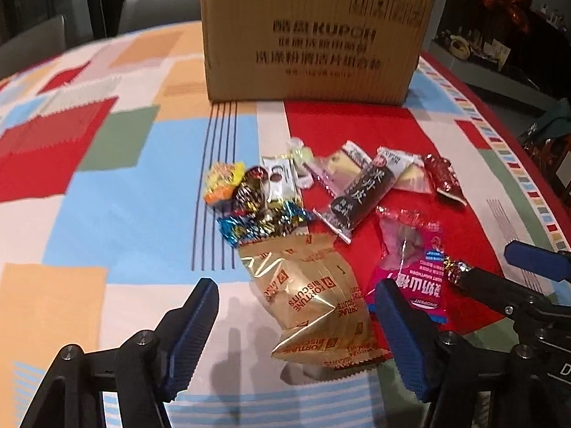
1. In this picture, how far from the camera is the gold biscuit packet (inches)?
4.9 inches.
2. What's the grasp width for the gold biscuit packet (inches)?
1.8 inches.
